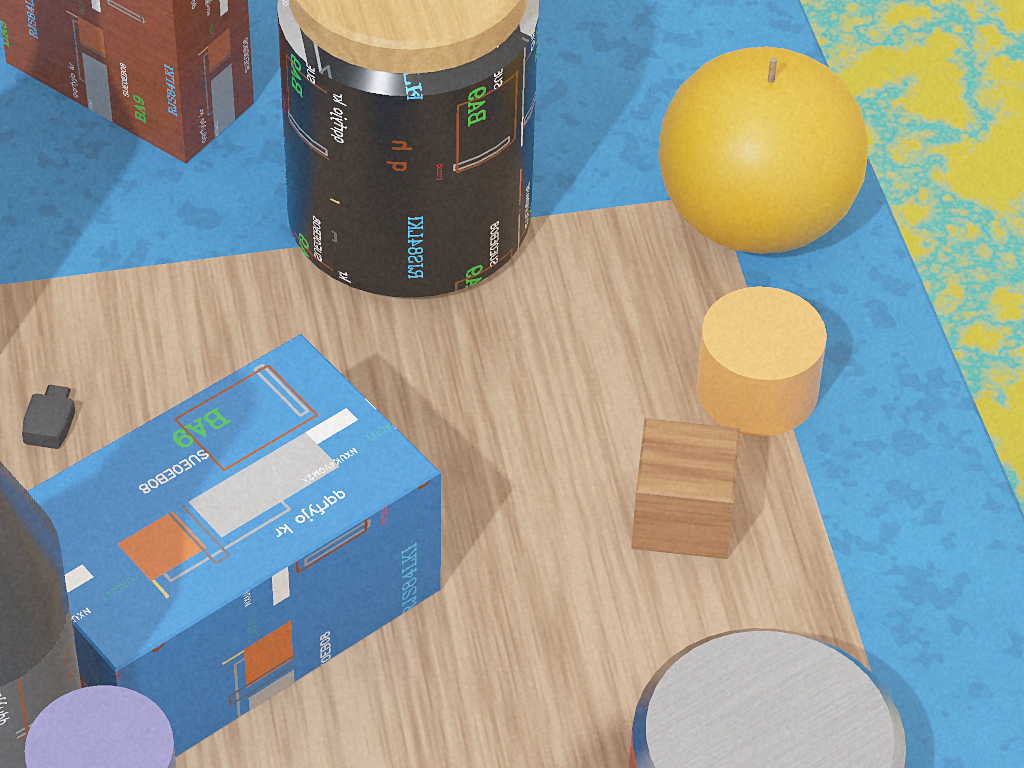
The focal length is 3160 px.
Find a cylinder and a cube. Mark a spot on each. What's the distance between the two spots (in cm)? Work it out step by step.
Cylinder: at (761, 360), depth ≈ 108.2 cm
Cube: at (685, 488), depth ≈ 104.2 cm
Difference in the image plane ≈ 5.1 cm
Depth difference = 108.2 - 104.2 = 4.0 cm
Total distance = sqrt(difference in the image plane^2 + depth difference^2) = sqrt(5.1^2 + 4.0^2) = 6.5 cm
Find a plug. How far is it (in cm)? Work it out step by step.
Position in the image: (48, 417)
Edges: (26, 412), (72, 419)
Span in pixels = sqrt((72 - 26)^2 + (419 - 412)^2) = 47 px
True span ≈ 1.6 cm
Distance from the camera = focal length * true span / span in pixels = 3160 * 1.6 / 47 = 107.6 cm
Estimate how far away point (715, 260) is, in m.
1.152
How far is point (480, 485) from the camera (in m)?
1.082
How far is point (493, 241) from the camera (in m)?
1.125
